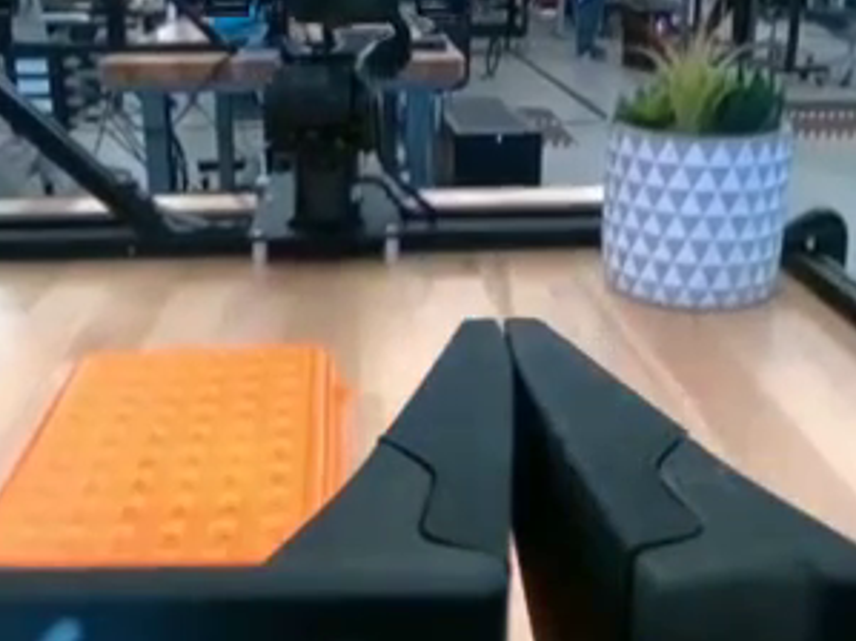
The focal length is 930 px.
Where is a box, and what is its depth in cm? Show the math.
Position in the image: (170, 447)
Edges: (21, 454), (347, 454)
Apparent span = 347 - 21 = 326 px
Real span ≈ 13.1 cm
Depth = focal length × real span / apparent span = 930 × 13.1 / 326 = 37.4 cm
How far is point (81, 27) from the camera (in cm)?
222.9
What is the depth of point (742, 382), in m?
0.547
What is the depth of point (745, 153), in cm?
61.9
